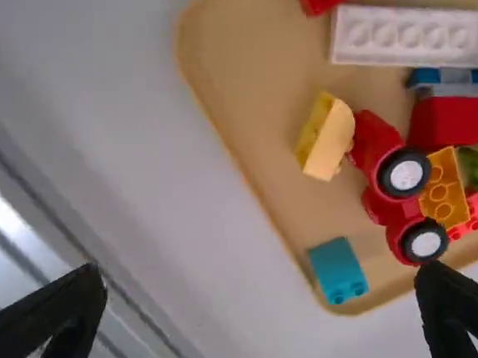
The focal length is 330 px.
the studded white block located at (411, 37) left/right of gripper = right
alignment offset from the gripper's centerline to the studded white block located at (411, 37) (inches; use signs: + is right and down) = [3.6, -2.1]
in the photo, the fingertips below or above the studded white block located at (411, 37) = below
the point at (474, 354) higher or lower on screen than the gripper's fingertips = lower
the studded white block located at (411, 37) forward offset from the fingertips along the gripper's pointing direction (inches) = 5.6
